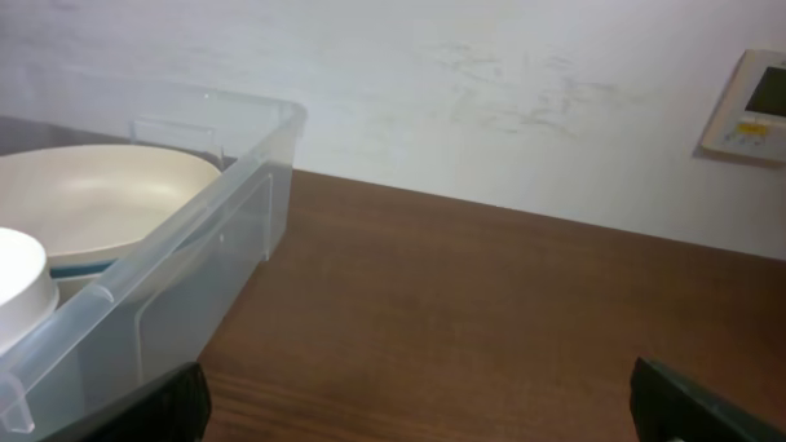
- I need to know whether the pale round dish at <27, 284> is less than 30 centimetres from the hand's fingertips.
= yes
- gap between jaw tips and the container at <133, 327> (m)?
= 0.171
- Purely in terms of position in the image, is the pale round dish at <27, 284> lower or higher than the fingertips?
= higher
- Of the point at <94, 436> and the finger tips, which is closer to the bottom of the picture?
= the point at <94, 436>
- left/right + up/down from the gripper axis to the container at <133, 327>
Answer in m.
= left: 0.134, then down: 0.055
